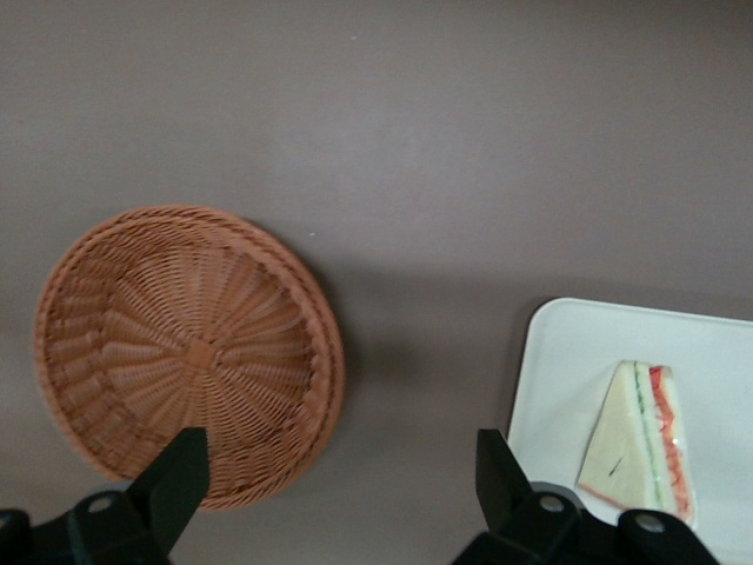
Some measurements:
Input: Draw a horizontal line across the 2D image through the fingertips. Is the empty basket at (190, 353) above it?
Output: yes
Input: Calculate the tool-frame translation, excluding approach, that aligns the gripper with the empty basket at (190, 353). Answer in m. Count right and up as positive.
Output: [-0.177, -0.061]
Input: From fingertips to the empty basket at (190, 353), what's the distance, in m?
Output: 0.344
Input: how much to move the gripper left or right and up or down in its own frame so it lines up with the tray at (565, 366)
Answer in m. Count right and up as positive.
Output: [0.198, -0.073]
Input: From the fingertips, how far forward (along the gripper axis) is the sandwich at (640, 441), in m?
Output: 0.217
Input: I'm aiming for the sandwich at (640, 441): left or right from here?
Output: right
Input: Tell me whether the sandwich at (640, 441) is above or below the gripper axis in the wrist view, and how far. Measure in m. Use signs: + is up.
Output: -0.120
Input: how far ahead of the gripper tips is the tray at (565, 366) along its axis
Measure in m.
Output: 0.280
